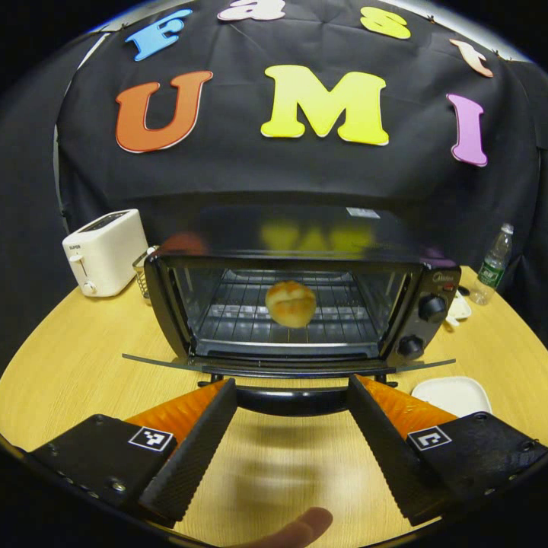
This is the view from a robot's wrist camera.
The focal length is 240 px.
Input: So in this shot, is the round bun right or left of the white toaster?
Output: right
Input: Is the round bun too wide to grasp if the fingers open to 2.6 centimeters?
Output: yep
Input: From the plastic bottle at <498, 256> to the round bun at <288, 301>: what is the 3D move in camera-relative left/right, up/down and forward/back?
Output: left by 42.4 centimeters, then down by 8.5 centimeters, then back by 6.9 centimeters
